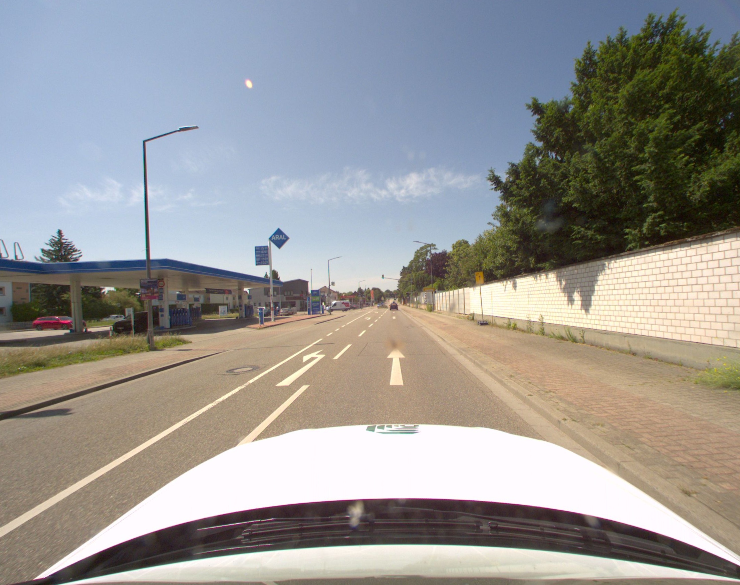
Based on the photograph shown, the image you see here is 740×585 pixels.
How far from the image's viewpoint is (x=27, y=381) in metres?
7.97

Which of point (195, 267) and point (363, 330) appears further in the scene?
point (195, 267)

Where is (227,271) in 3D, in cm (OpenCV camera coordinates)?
(-1343, -195, 3176)

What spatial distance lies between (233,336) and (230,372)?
40.7 ft

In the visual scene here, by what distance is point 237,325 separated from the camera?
3148 centimetres

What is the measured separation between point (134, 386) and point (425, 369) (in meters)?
6.34

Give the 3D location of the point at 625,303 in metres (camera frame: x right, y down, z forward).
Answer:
(5.87, 0.25, 7.09)

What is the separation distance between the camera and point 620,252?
7.13m

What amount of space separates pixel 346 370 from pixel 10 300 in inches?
2563

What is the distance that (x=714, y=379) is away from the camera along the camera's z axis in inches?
170

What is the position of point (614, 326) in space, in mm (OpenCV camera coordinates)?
(5885, 814, 7420)

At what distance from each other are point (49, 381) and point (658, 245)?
13.6 meters

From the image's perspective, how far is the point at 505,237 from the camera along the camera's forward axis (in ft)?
43.9

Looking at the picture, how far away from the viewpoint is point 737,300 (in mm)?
4663

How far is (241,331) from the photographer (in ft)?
76.8

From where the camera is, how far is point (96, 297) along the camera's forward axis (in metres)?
73.0

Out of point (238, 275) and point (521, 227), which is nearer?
point (521, 227)

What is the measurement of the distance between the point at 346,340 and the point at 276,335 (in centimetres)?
721

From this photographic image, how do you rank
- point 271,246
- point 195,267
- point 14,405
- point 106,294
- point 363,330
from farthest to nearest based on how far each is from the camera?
point 106,294 > point 271,246 > point 195,267 > point 363,330 > point 14,405

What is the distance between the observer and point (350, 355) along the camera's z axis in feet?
30.7

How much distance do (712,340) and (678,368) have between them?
2.23ft

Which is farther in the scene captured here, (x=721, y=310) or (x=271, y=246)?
(x=271, y=246)

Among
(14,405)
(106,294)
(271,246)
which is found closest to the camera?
(14,405)
